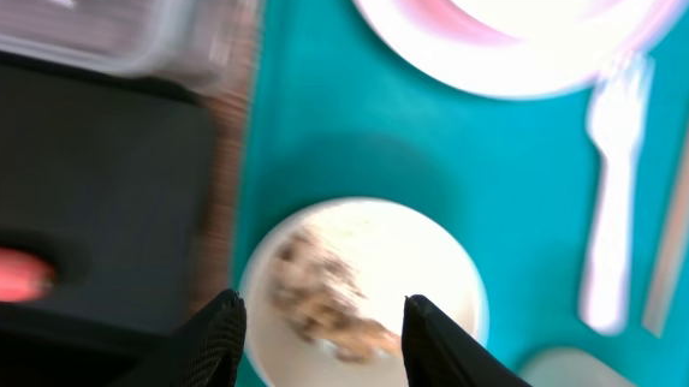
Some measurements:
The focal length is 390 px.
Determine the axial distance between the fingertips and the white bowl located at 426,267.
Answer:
That'd be 99 millimetres.
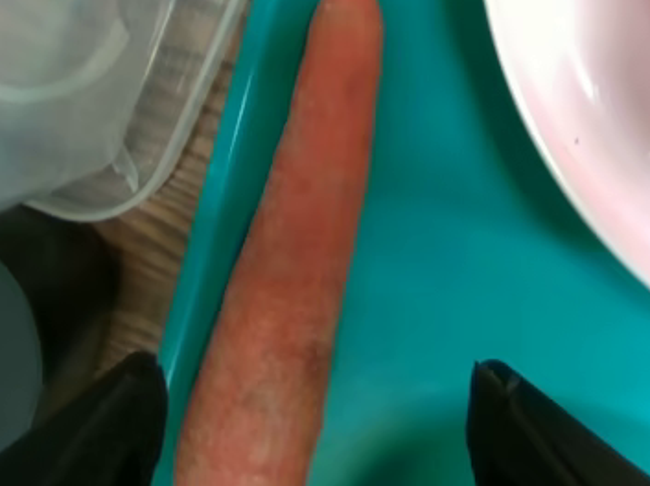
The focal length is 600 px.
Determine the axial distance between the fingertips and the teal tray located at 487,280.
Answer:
That'd be 38 millimetres.
